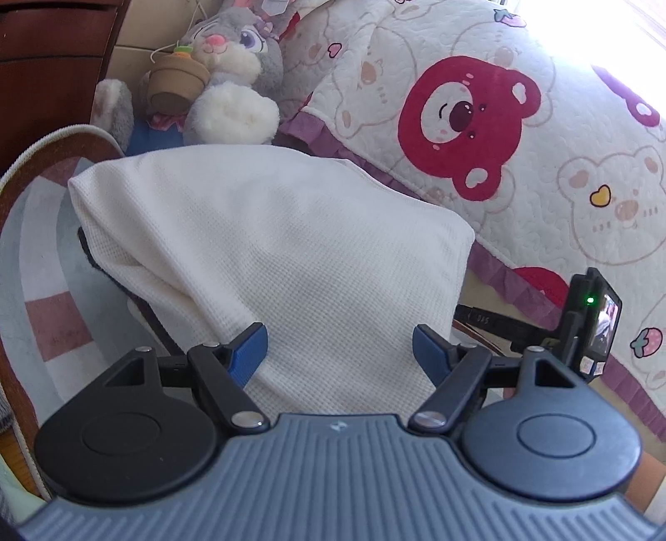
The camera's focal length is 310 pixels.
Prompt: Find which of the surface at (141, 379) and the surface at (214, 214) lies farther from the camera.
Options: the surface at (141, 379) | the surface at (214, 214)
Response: the surface at (214, 214)

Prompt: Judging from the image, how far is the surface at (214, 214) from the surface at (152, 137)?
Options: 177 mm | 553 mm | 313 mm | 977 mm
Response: 313 mm

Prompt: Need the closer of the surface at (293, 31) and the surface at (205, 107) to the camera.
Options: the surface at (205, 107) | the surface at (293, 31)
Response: the surface at (205, 107)

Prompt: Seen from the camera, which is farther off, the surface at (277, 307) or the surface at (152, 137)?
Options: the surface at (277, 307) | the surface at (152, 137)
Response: the surface at (152, 137)

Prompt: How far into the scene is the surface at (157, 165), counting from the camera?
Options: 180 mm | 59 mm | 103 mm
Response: 180 mm

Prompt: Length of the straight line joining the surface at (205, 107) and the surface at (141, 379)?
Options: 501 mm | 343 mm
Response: 343 mm

